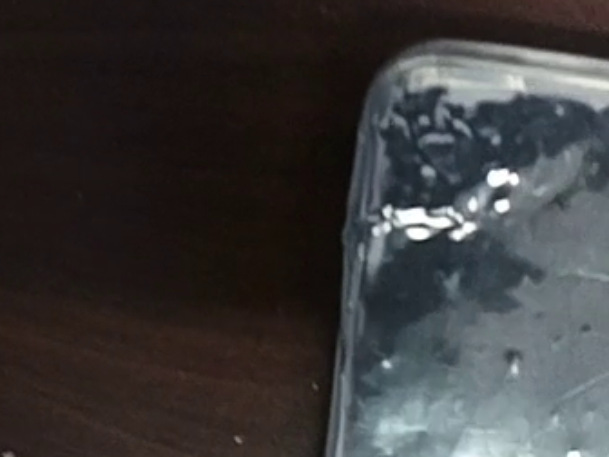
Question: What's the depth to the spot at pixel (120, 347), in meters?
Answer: 0.162

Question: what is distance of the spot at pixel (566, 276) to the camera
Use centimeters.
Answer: 15.8

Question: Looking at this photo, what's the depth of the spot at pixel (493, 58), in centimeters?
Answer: 15.5

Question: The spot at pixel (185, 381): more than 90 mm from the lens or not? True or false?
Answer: true

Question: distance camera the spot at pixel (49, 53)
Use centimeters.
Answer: 16.0

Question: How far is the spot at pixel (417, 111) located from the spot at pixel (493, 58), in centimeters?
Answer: 2.6

